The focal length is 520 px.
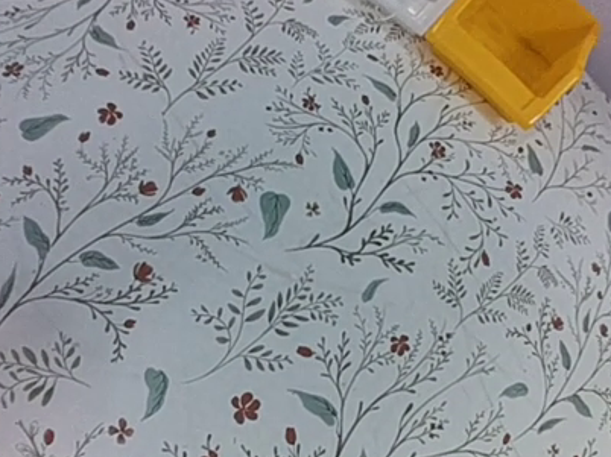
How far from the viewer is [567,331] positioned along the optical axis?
361 mm

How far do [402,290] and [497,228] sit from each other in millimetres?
107

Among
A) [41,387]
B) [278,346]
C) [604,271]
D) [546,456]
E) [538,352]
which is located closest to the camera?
[41,387]

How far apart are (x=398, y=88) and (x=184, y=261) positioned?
229 millimetres

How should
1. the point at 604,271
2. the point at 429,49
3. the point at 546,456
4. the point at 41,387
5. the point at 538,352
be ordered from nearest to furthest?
1. the point at 41,387
2. the point at 546,456
3. the point at 538,352
4. the point at 604,271
5. the point at 429,49

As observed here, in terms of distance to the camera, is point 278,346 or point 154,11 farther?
point 154,11

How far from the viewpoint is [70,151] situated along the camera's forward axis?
297 millimetres

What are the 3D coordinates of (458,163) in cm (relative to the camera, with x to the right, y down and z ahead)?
(12.0, -5.2, 39.5)

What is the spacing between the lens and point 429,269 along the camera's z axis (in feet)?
1.124

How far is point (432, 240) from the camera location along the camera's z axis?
35.5cm

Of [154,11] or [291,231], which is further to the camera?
[154,11]

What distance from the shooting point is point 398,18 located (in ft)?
1.368

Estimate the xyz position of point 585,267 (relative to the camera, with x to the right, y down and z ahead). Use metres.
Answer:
(0.239, 0.032, 0.397)

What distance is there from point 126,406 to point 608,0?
0.654 meters

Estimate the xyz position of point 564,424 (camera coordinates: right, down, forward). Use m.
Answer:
(0.186, 0.142, 0.324)

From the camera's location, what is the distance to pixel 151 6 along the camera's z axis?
366 mm

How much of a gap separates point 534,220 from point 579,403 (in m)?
0.153

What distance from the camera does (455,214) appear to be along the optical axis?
0.370m

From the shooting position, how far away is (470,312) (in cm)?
34.0

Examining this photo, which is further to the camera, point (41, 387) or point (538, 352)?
point (538, 352)

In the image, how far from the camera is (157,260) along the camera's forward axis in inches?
11.31

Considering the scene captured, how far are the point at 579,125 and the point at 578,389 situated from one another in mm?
286

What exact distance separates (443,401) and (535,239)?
16.5cm
